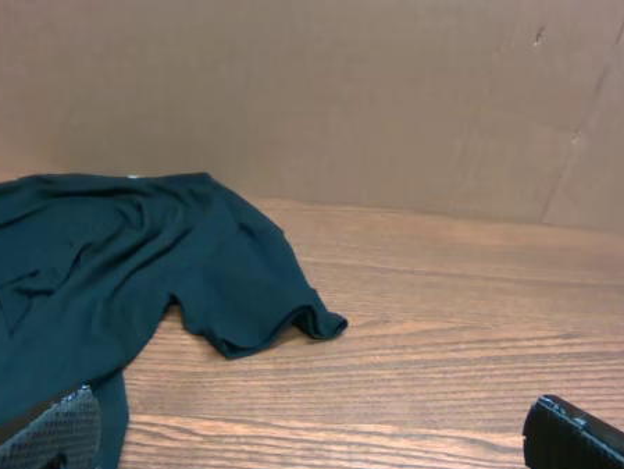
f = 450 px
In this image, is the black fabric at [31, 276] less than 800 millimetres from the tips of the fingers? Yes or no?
Yes.
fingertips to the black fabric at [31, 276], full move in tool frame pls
236 millimetres left; 109 millimetres down; 253 millimetres forward.
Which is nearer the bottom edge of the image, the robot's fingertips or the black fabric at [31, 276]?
The robot's fingertips.
